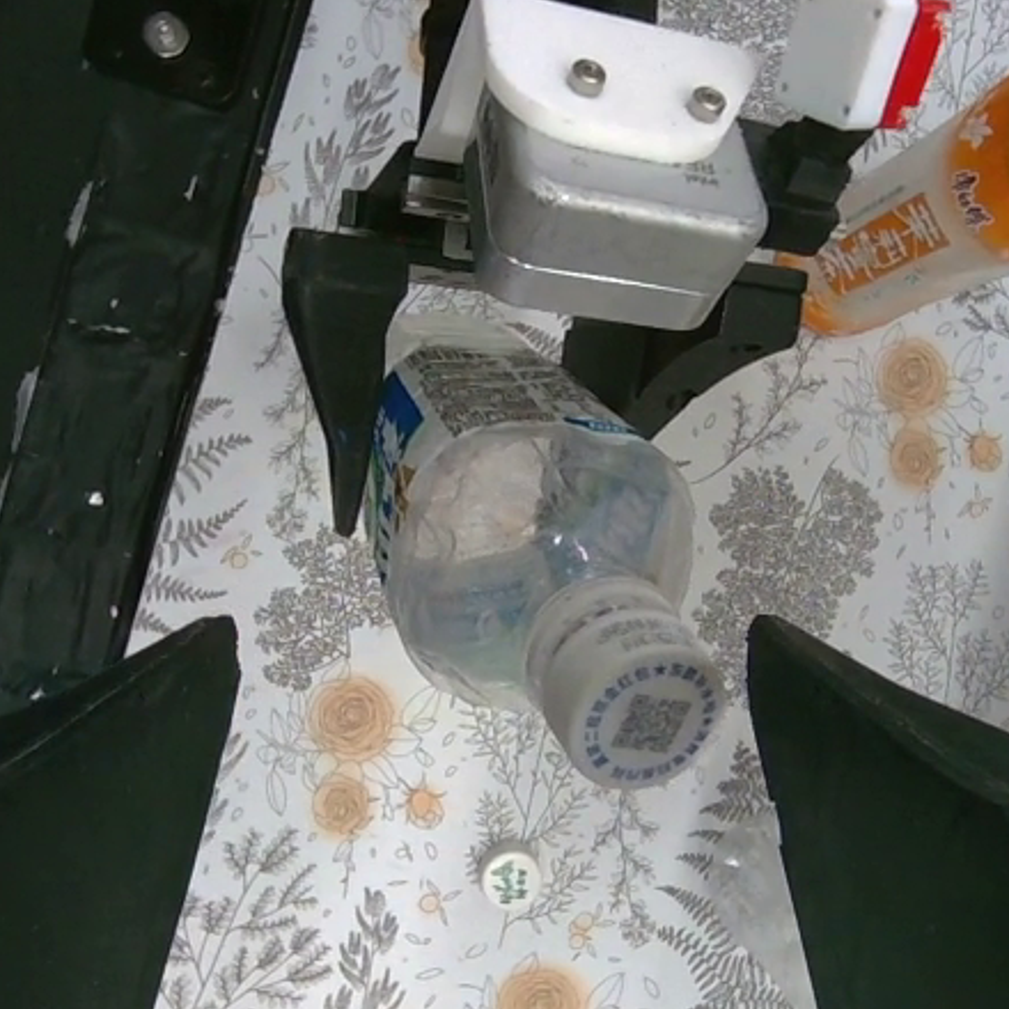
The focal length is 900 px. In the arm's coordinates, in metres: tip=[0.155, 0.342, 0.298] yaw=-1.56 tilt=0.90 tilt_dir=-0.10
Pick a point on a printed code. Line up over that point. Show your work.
Printed code: at (647, 702)
Going straight down, the gripper lands at: (468, 620)
Gap right in the image ≈ 0.025 m
Gap up in the image ≈ -0.010 m
Image right, in the arm's axes = (cos(yaw), sin(yaw)) = (cos(-1.56), sin(-1.56)) = (0.011, -1.000)
Image up, in the arm's axes = (-sin(yaw), cos(yaw)) = (1.000, 0.011)
Move = gap right · image right + gap up · image up = 0.025 · (0.011, -1.000) + (-0.010) · (1.000, 0.011) = (-0.010, -0.025) m
New position = tip + move = (0.155, 0.342) + (-0.010, -0.025) = (0.145, 0.317) m
Distance to move = √((-0.010)² + (-0.025)²) = 0.027 m
Lined up before the move (within 0.02 m)? 0.027 ≥ 0.02, so no
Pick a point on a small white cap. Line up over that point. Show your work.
Small white cap: at (507, 877)
Going straight down, the gripper lands at: (468, 620)
Gap right in the image ≈ 0.043 m
Gap up in the image ≈ -0.142 m
Image right, in the arm's axes = (cos(yaw), sin(yaw)) = (cos(-1.56), sin(-1.56)) = (0.011, -1.000)
Image up, in the arm's axes = (-sin(yaw), cos(yaw)) = (1.000, 0.011)
Move = gap right · image right + gap up · image up = 0.043 · (0.011, -1.000) + (-0.142) · (1.000, 0.011) = (-0.142, -0.045) m
New position = tip + move = (0.155, 0.342) + (-0.142, -0.045) = (0.013, 0.297) m
Distance to move = √((-0.142)² + (-0.045)²) = 0.149 m
Lined up before the move (within 0.02 m)? 0.149 ≥ 0.02, so no
